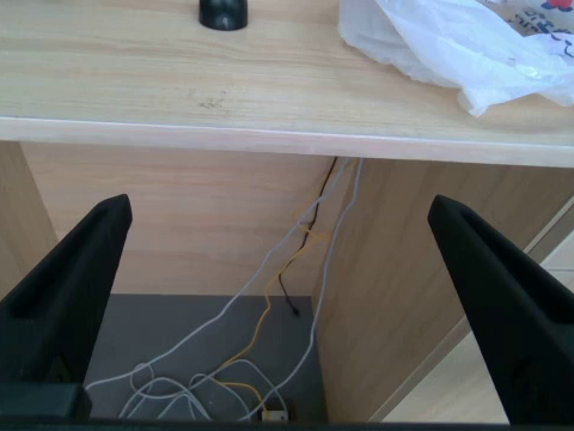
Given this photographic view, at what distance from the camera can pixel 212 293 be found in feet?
3.98

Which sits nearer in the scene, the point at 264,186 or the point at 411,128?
the point at 411,128

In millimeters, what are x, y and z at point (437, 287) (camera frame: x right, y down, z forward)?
(213, 104, 581)

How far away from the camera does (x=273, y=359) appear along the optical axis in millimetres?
1116

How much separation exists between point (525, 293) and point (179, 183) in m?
0.86

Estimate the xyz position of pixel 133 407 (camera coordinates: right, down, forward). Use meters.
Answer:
(-0.399, 0.498, 0.975)

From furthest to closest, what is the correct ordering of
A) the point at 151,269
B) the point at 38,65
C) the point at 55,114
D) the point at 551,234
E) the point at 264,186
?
1. the point at 151,269
2. the point at 264,186
3. the point at 551,234
4. the point at 38,65
5. the point at 55,114

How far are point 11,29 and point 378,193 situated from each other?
0.62m

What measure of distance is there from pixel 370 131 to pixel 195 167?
0.63 m

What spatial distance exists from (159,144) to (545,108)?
1.051ft

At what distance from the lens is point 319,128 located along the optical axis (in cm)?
28.9

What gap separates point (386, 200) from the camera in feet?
2.43

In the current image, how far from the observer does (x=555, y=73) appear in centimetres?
31.6

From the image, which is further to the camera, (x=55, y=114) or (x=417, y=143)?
(x=417, y=143)

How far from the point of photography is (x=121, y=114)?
268 mm

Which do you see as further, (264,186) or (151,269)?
(151,269)

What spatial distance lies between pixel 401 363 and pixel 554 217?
0.38 meters

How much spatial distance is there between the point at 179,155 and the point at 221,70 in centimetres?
55.4

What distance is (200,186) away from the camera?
0.91m

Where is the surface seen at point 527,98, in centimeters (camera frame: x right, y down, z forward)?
(20.8, -10.1, 36.0)

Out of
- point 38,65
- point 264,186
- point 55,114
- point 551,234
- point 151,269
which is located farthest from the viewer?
point 151,269

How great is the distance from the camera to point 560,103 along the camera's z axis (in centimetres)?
33.3

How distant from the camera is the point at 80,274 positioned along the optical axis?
0.09m
